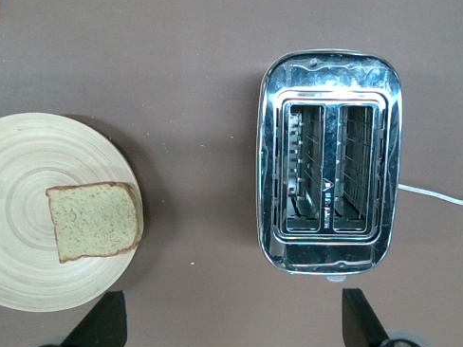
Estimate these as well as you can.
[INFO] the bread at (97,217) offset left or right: 22.5 centimetres to the left.
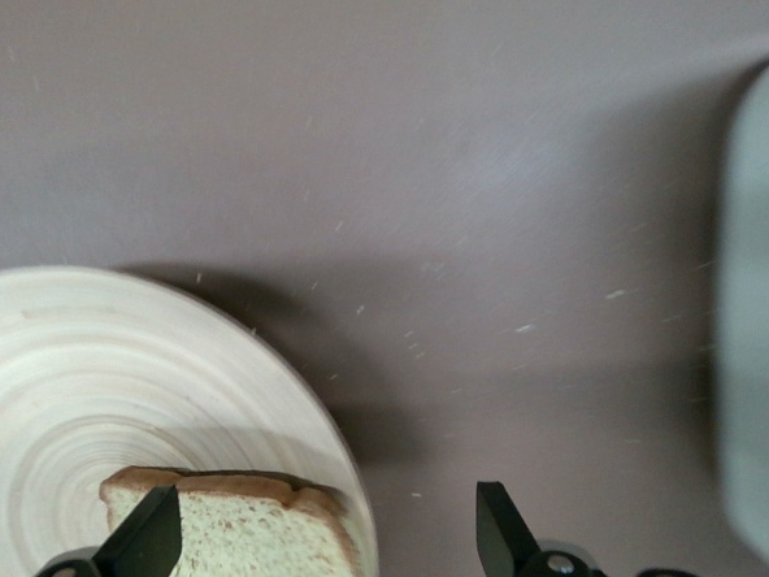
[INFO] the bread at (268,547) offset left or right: 3.3 centimetres to the left.
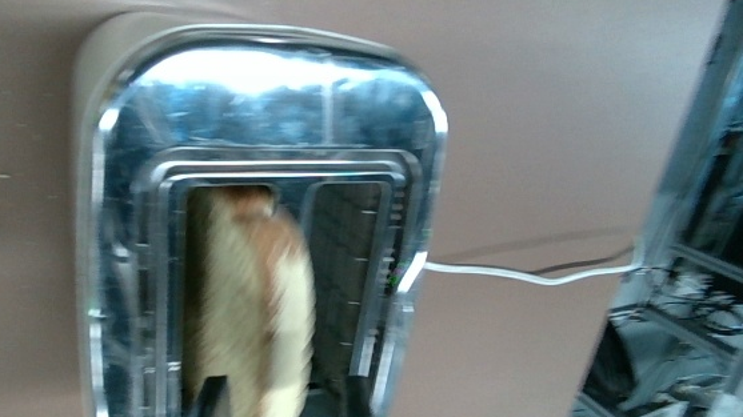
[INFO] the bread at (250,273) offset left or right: 1.4 centimetres to the left.
